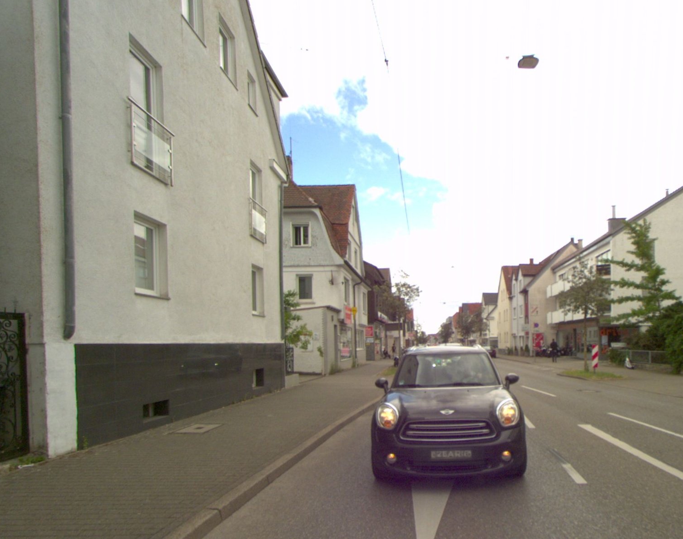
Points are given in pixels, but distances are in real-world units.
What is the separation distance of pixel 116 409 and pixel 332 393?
770cm

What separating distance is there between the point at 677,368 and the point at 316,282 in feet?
60.4

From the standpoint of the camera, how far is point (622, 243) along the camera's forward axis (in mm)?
26612

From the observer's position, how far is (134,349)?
771 cm

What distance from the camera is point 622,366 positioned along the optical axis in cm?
1959

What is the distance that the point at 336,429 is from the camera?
775cm

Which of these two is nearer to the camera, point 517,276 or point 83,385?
point 83,385

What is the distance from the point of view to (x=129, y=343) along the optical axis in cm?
763

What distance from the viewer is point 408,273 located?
23621mm

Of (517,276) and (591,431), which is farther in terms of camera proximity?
(517,276)

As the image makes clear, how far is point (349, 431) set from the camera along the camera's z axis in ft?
26.4

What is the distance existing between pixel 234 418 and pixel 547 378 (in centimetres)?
1430

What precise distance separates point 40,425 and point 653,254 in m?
27.3

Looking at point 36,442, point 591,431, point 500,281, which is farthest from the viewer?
point 500,281

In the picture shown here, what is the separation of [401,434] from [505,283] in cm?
5437

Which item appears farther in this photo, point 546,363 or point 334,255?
point 546,363

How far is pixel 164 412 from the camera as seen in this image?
8221 mm

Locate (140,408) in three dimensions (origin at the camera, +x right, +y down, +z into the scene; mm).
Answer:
(-3263, 2393, 7602)

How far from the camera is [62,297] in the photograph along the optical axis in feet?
21.0

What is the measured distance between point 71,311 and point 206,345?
3.41 m

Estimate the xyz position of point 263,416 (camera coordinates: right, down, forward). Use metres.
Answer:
(-1.69, 3.35, 9.58)

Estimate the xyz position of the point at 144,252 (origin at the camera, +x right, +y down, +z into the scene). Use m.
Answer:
(-3.43, -0.21, 8.79)

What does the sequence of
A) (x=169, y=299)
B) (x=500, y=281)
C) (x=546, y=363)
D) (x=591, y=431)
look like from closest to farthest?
(x=591, y=431)
(x=169, y=299)
(x=546, y=363)
(x=500, y=281)
